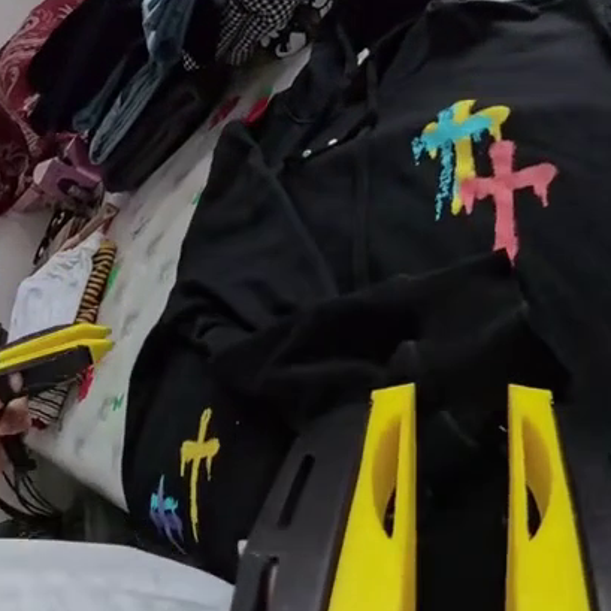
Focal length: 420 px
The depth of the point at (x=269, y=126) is 586 millimeters.
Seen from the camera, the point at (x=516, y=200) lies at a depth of 262 millimeters.
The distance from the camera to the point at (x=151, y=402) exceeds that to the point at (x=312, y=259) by 127 millimeters.
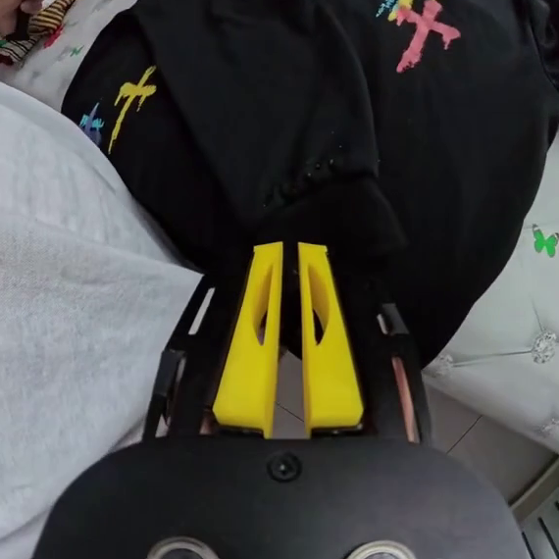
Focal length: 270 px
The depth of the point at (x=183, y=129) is 253 millimeters.
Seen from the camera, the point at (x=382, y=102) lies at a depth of 206 millimeters.
